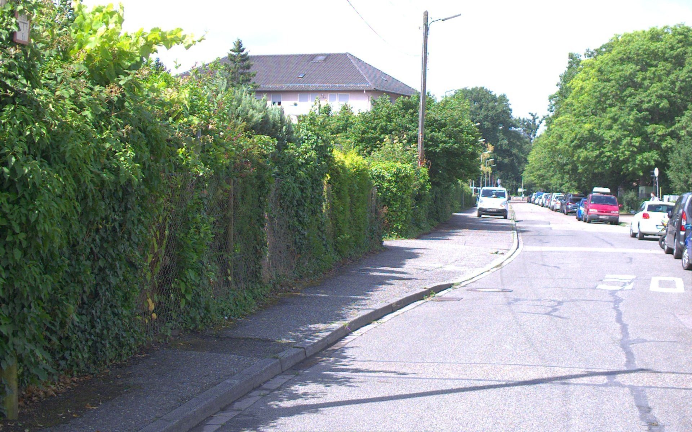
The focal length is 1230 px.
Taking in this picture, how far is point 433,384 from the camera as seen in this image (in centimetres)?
1037

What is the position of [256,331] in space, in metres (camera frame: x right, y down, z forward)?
(-0.90, 1.22, 12.70)

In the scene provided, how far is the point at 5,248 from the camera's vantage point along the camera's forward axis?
22.3 feet

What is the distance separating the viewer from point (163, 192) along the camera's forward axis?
32.6 feet

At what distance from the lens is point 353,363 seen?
11.6 meters

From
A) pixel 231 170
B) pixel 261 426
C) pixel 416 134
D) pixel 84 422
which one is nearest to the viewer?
pixel 84 422

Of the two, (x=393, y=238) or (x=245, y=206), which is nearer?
(x=245, y=206)

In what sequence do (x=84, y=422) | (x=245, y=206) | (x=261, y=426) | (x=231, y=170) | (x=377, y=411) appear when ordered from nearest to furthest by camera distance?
(x=84, y=422)
(x=261, y=426)
(x=377, y=411)
(x=231, y=170)
(x=245, y=206)

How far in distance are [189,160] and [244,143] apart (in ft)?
5.83

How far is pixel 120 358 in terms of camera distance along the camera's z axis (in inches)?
375

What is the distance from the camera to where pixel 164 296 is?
11.4 meters

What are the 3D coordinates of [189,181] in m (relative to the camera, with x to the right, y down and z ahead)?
(-1.47, -0.29, 11.78)

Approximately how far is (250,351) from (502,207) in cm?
5982

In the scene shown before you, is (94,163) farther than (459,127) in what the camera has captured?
No

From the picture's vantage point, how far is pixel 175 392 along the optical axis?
29.0ft

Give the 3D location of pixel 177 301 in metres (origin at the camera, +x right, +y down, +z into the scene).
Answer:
(-1.62, 0.87, 12.02)

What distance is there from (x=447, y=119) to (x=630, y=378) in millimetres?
37085

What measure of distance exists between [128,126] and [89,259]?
100 centimetres

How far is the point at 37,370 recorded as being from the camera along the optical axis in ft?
25.2

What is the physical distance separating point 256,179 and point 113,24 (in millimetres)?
5173

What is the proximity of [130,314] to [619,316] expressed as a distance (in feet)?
28.7

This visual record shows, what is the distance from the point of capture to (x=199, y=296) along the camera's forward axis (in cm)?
1210

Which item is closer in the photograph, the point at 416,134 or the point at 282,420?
the point at 282,420
